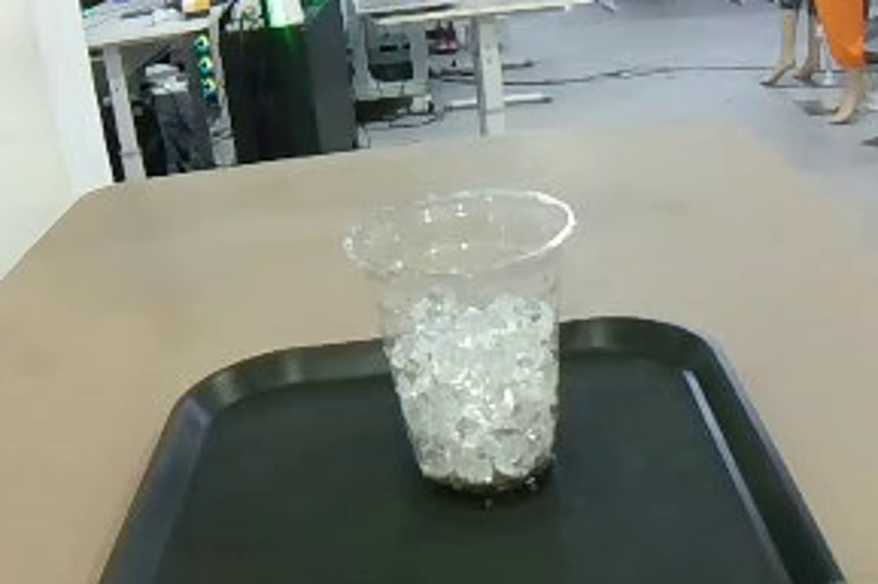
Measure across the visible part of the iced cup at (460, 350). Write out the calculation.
True size ≈ 11.4 cm
Edges: (460, 193), (460, 491)
Size in the image = 491 − 193 = 298 px
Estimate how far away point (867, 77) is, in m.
4.646
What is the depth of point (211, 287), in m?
0.707
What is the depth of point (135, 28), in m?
3.127
